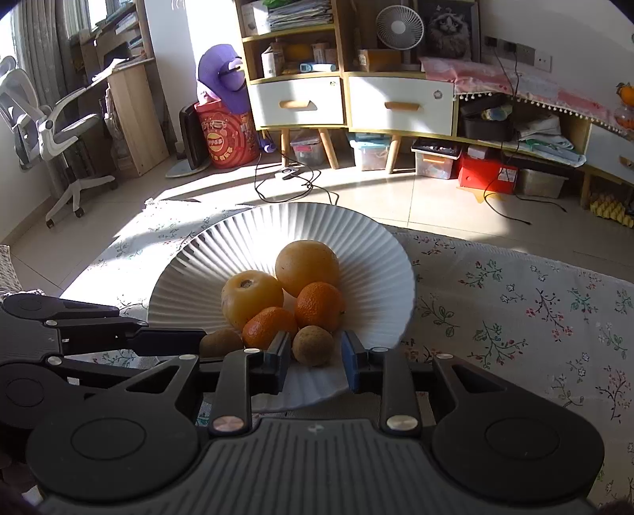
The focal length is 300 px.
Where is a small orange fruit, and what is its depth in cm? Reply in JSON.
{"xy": [260, 329], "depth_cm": 17.8}
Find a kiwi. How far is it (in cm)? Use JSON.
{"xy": [216, 344], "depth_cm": 16.9}
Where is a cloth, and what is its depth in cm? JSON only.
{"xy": [549, 326], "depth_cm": 19.2}
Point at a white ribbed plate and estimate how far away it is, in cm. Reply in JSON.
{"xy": [377, 276], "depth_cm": 22.6}
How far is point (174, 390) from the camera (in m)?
0.066
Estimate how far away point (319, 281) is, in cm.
21.4
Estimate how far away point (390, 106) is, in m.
0.867
